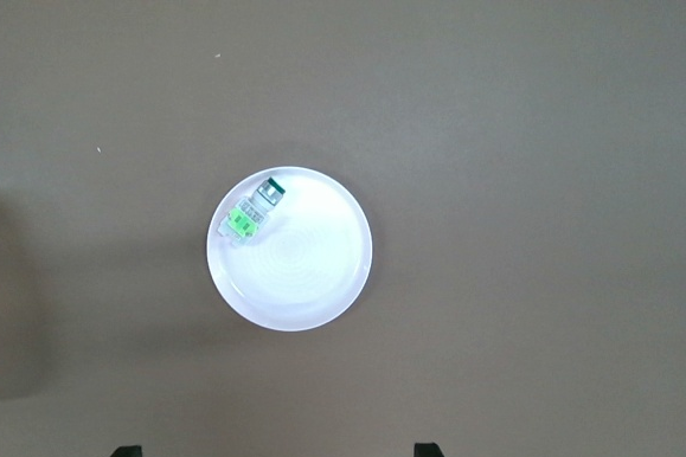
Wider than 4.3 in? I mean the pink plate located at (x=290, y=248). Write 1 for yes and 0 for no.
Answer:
1
